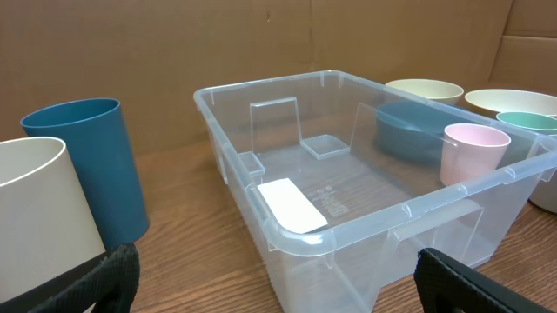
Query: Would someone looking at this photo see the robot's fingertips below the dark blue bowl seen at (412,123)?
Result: Yes.
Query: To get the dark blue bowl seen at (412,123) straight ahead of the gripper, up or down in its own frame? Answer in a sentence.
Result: Move the gripper down.
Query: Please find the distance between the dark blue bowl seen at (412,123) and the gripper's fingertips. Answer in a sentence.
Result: The dark blue bowl is 35.5 cm away.
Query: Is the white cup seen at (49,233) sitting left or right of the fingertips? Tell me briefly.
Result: Left, that's it.
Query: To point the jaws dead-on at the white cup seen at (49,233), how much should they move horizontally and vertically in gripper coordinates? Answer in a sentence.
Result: Move the gripper 16.8 cm to the left and 6.8 cm down.
